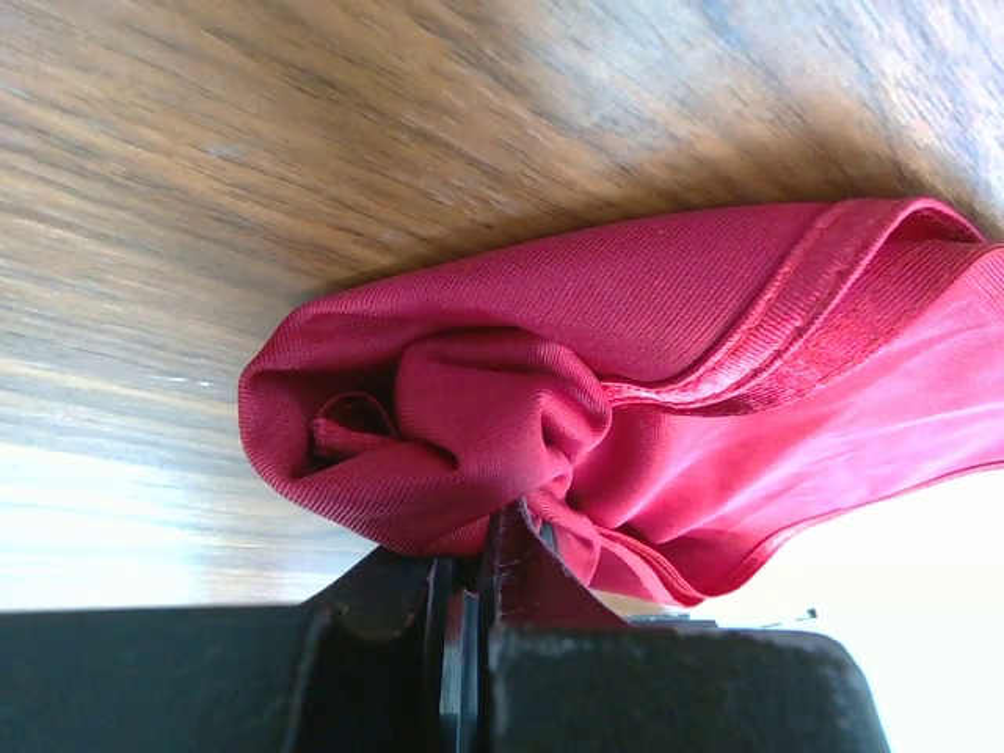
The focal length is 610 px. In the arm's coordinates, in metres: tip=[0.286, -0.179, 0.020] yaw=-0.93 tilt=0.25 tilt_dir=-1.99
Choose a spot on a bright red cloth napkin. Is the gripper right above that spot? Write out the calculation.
Bright red cloth napkin: pixel (695, 385)
Going straight down, the gripper lands at: (474, 451)
Gap right in the image ≈ 0.039 m
Gap up in the image ≈ 0.051 m
Image right, in the arm's axes = (cos(yaw), sin(yaw)) = (cos(-0.93), sin(-0.93)) = (0.598, -0.802)
Image up, in the arm's axes = (-sin(yaw), cos(yaw)) = (0.802, 0.598)
Move = gap right · image right + gap up · image up = 0.039 · (0.598, -0.802) + 0.051 · (0.802, 0.598) = (0.064, -0.001) m
Goal = tip + move = (0.286, -0.179) + (0.064, -0.001) = (0.350, -0.180) m
Length of the move = √(0.064² + (-0.001)²) = 0.064 m
Lined up (within 0.02 m)? 0.064 ≥ 0.02, so no
